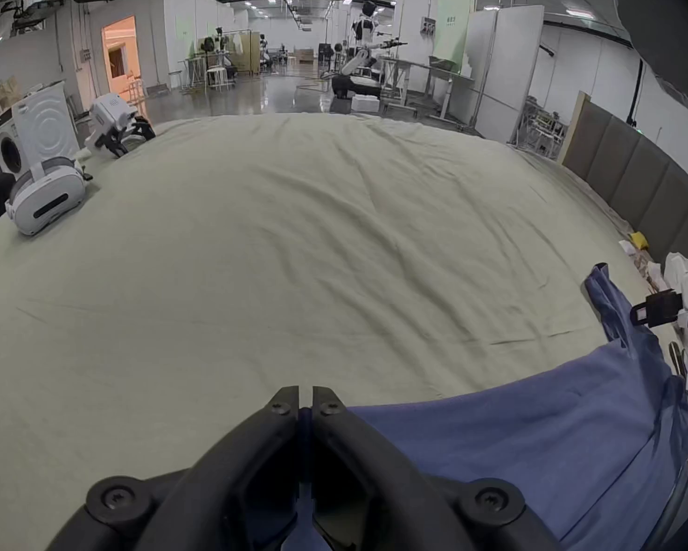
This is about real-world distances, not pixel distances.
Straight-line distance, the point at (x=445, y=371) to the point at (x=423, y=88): 541.0 cm.
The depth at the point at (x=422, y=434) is 15.0 cm.
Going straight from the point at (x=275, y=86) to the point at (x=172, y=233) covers 513.0 cm.
